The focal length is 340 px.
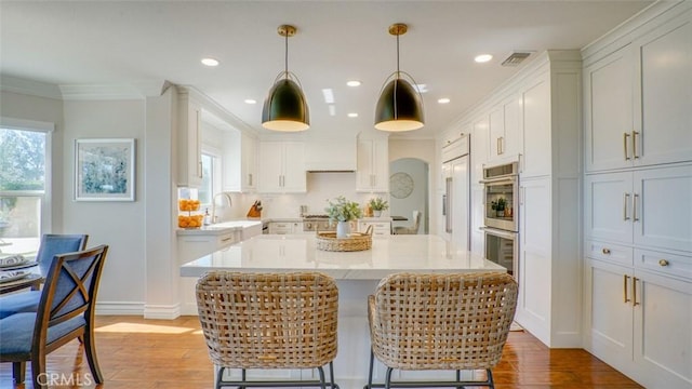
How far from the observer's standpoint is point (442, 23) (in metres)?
2.22

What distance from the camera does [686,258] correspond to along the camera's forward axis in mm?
1869

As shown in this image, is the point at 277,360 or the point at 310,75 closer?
the point at 277,360

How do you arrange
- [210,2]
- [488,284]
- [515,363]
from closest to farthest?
1. [488,284]
2. [210,2]
3. [515,363]

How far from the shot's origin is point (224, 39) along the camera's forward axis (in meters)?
2.46

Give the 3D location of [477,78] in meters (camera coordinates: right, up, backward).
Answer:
(1.27, 1.13, -3.26)

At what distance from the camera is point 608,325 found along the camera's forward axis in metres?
2.45

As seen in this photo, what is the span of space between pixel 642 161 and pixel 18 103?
5.31 m

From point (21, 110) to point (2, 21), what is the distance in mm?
1508

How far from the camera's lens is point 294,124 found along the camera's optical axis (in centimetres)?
231

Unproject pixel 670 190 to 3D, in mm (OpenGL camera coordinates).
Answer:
(1909, 22, -1974)

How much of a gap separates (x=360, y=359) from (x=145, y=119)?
126 inches

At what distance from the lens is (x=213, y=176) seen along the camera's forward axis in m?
5.19

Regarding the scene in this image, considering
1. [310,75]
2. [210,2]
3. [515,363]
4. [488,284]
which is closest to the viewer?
[488,284]

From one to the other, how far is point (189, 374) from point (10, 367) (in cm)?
131

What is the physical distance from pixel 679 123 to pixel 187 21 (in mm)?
3048

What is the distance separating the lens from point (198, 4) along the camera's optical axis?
6.67 ft

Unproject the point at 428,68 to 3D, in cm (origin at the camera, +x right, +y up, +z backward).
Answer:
(74, 113, -300)

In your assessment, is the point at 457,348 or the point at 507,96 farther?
the point at 507,96

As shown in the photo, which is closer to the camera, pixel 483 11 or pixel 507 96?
pixel 483 11

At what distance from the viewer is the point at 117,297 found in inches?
141

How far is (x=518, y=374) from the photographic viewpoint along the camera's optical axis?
92.4 inches

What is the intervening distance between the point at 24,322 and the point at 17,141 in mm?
2381
